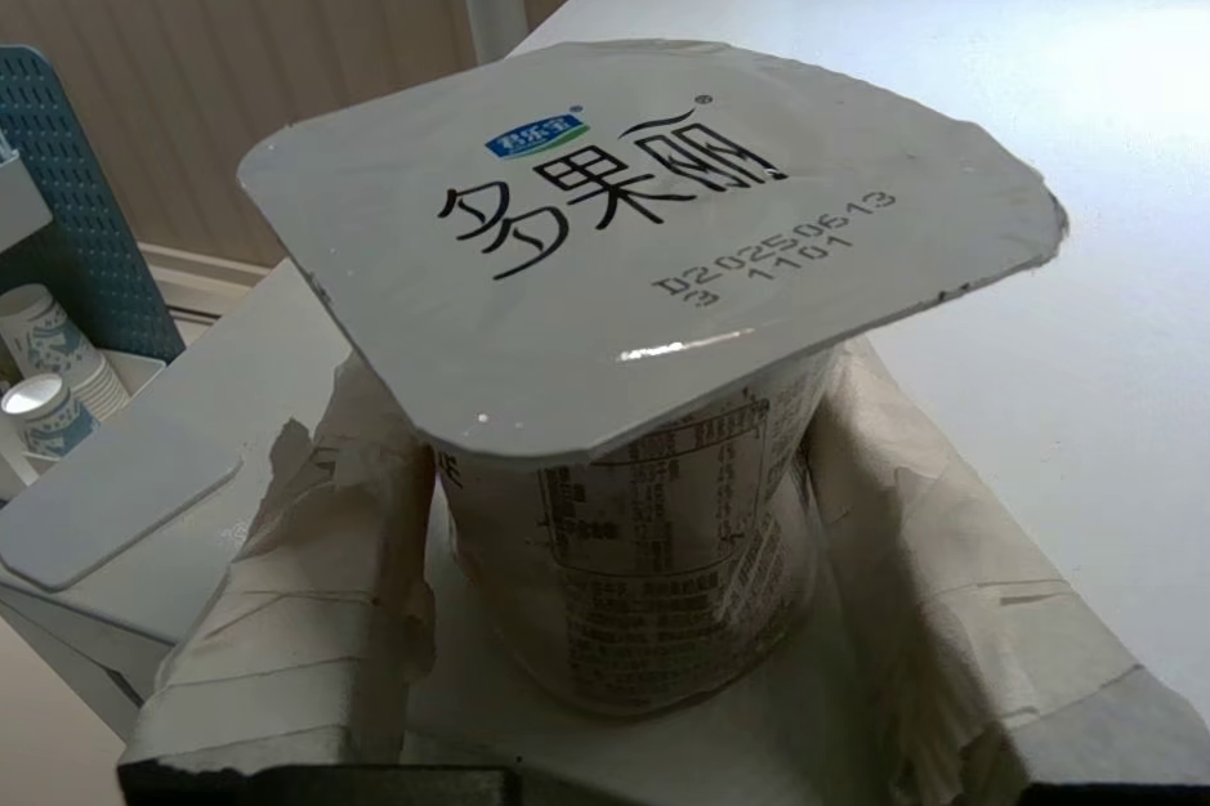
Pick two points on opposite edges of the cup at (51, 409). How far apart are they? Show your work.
Physical size ≈ 5.3 cm
Opposite edges: (22, 434), (71, 394)
Size in pixels = √((71 - 22)² + (434 - 394)²) = 63 px
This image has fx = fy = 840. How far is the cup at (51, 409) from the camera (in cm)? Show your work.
Distance from the camera = focal length × physical size / size in pixels = 840 × 5.3 / 63 = 70.7 cm
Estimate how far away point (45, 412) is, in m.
0.739
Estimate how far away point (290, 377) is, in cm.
16.1
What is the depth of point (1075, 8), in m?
0.252
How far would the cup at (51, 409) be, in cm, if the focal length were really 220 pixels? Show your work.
Distance from the camera = focal length × physical size / size in pixels = 220 × 5.3 / 63 = 18.5 cm
